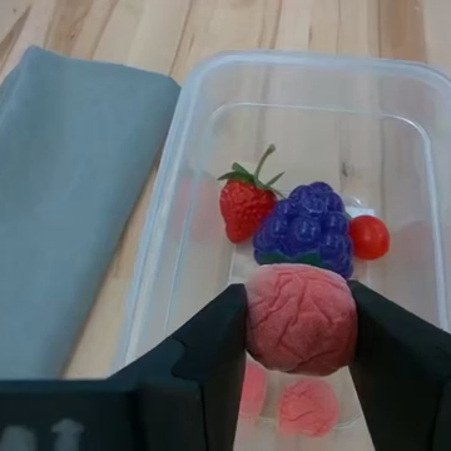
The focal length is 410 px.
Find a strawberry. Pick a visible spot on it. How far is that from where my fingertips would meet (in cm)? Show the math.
Where the fingertips would meet: pixel (292, 301), depth ≈ 11.0 cm
Strawberry: pixel (246, 194), depth ≈ 21.1 cm
Ahead = object depth - fingertip depth = 21.1 - 11.0 = 10.1 cm
Right of the fingertips ≈ -1.5 cm
Down from the fingertips ≈ -3.7 cm
Straight-line distance = sqrt(ahead^2 + right^2 + down^2) = sqrt(10.1^2 + (-1.5)^2 + (-3.7)^2) = 10.9 cm
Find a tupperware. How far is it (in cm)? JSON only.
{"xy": [343, 123], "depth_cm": 27.1}
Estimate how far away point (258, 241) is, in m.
0.19
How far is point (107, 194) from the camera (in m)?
0.24
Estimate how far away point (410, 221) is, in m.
0.24
